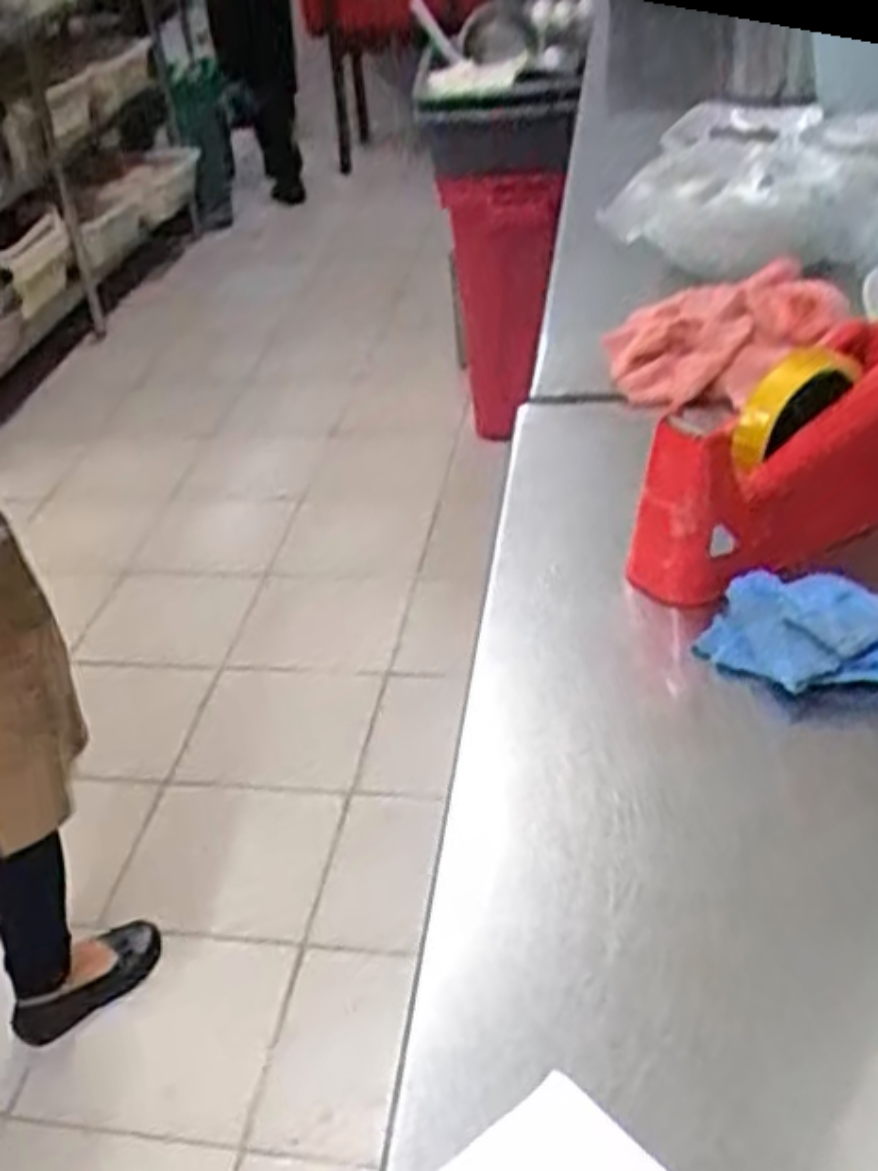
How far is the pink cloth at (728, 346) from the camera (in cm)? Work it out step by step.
Edges: (610, 377), (850, 304)
True size ≈ 18.7 cm
Size in pixels = sqrt((850 - 610)^2 + (377 - 304)^2) = 251 px
Focal length ≈ 1200 px
Distance = focal length * true size / size in pixels = 1200 * 18.7 / 251 = 89.4 cm
